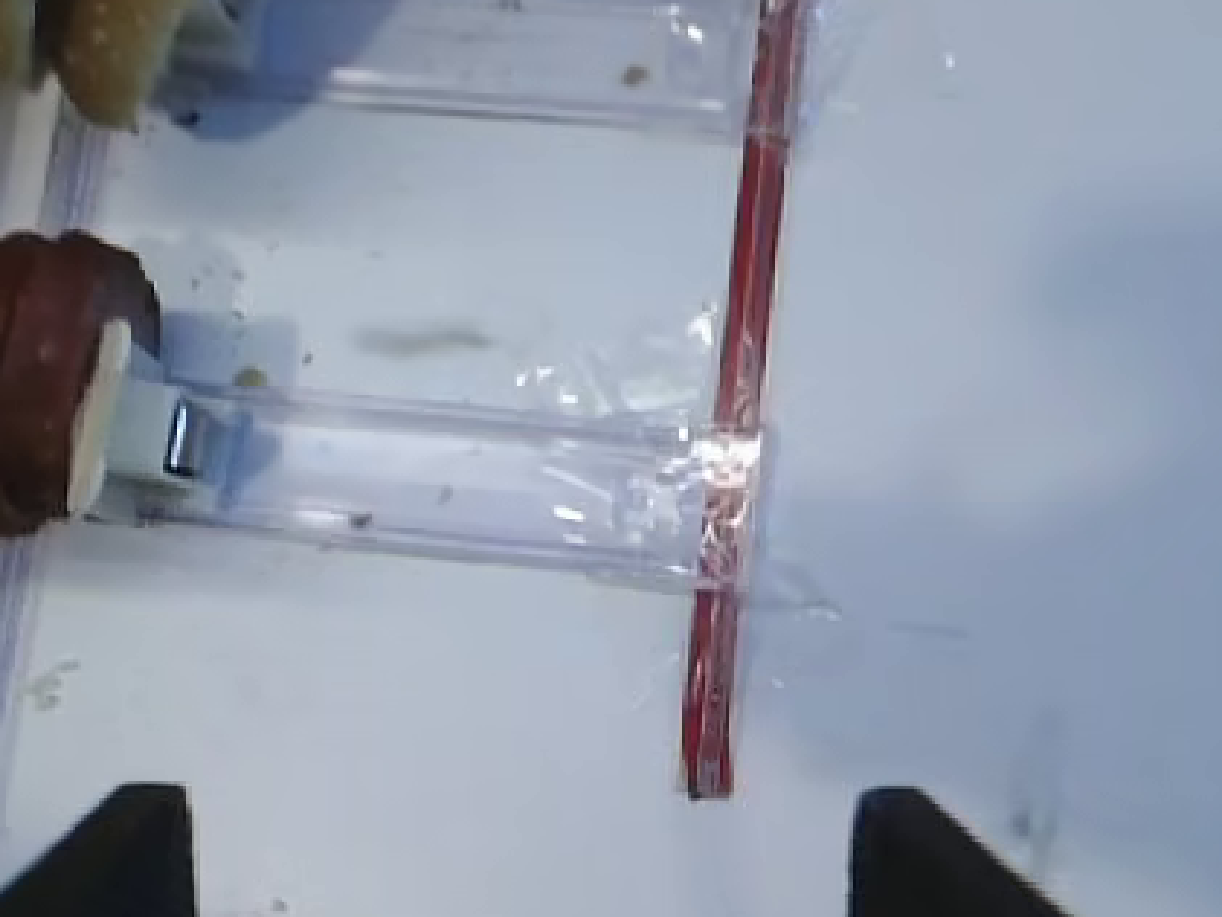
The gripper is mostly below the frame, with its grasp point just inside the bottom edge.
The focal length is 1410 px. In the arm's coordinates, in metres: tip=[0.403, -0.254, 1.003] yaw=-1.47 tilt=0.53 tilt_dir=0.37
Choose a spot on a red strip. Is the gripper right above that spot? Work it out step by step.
Red strip: pixel (721, 607)
Where the gripper would land: (648, 769)
Gap right in the picture ≈ 0.017 m
Gap up in the picture ≈ 0.036 m
Picture right, in the arm's axes = (cos(yaw), sin(yaw)) = (cos(-1.47), sin(-1.47)) = (0.101, -0.995)
Picture up, in the arm's axes = (-sin(yaw), cos(yaw)) = (0.995, 0.101)
Move = gap right × picture right + gap up × picture up = 0.017 × (0.101, -0.995) + 0.036 × (0.995, 0.101) = (0.038, -0.013) m
New position = tip + move = (0.403, -0.254) + (0.038, -0.013) = (0.441, -0.267) m
Distance to move = √(0.038² + (-0.013)²) = 0.040 m
Lined up (within 0.02 m)? 0.040 ≥ 0.02, so no
